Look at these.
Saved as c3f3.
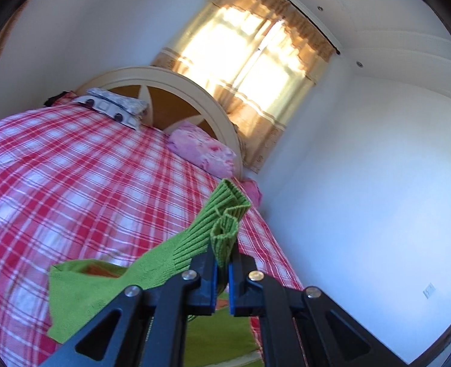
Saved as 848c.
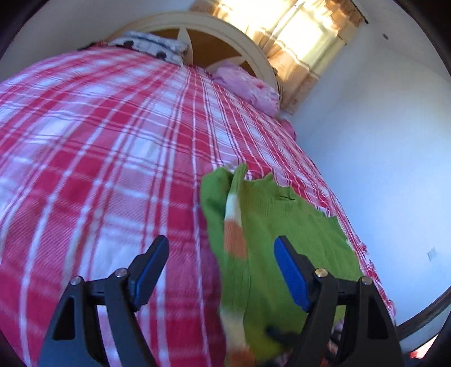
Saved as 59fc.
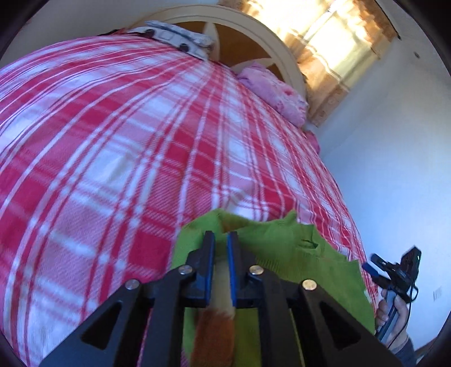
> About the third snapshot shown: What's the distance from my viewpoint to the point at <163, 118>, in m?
0.24 meters.
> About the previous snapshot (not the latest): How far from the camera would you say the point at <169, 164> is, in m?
0.24 meters.
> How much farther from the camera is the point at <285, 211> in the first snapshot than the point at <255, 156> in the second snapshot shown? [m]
1.69 meters.
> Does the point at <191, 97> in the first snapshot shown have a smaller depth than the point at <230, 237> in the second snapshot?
No.
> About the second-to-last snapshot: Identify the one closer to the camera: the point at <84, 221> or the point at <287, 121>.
The point at <84, 221>.
